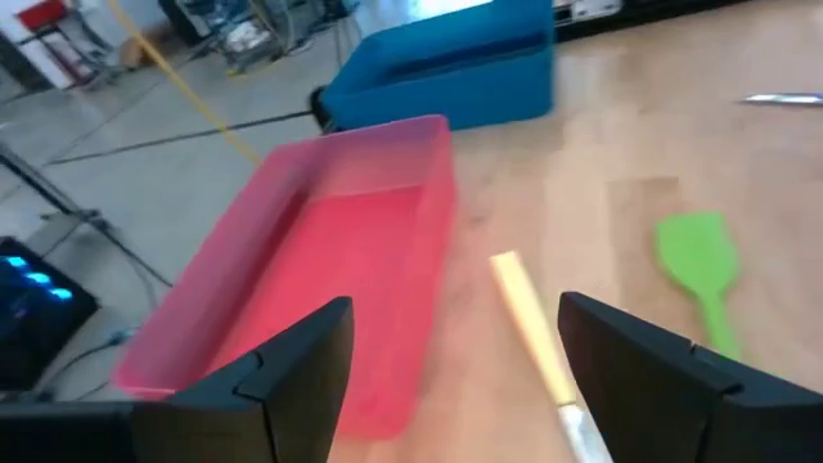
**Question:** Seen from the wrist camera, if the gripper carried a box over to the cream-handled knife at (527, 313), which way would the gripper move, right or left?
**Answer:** Right.

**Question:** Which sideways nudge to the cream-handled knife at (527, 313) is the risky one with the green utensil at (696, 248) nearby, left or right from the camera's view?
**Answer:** Right.

